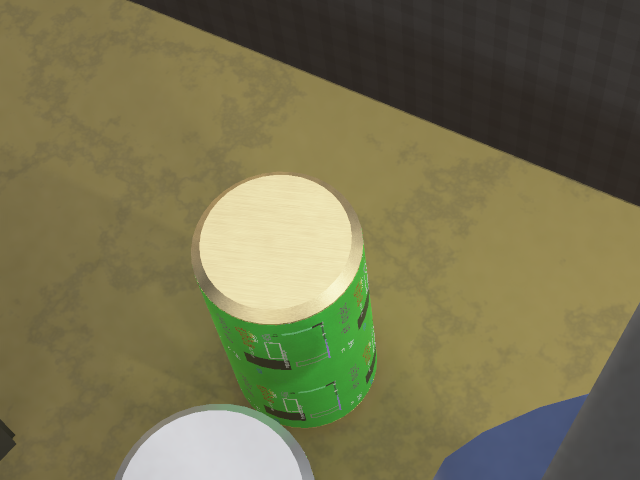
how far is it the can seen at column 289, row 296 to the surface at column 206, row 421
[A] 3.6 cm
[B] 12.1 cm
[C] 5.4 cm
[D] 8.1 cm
[C] 5.4 cm
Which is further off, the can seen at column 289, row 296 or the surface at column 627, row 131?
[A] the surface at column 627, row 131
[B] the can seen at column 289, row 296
[A] the surface at column 627, row 131
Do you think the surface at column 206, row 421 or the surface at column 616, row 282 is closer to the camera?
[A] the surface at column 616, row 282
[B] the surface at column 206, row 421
[B] the surface at column 206, row 421
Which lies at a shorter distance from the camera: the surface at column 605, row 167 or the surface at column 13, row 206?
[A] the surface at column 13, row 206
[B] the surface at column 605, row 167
[A] the surface at column 13, row 206
